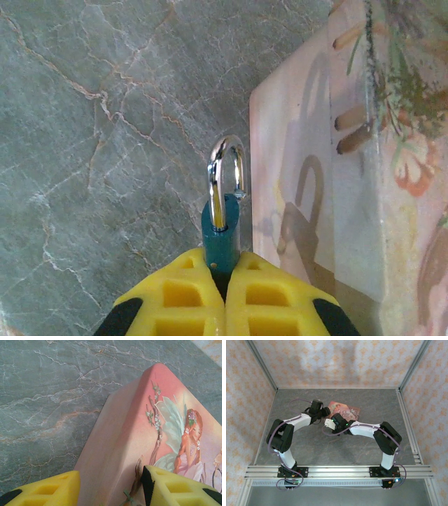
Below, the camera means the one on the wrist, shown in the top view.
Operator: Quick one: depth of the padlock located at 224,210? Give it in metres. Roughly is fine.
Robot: 0.08 m or so.
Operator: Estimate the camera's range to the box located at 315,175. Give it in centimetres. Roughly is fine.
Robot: The camera is 9 cm from the box located at 315,175.
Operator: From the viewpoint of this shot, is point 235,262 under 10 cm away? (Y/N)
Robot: Y.
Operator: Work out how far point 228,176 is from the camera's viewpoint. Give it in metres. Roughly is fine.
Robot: Point 228,176 sits about 0.15 m away.
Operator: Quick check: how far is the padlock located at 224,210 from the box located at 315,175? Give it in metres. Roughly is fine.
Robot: About 0.03 m apart.
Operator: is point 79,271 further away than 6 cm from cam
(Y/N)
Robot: Y.
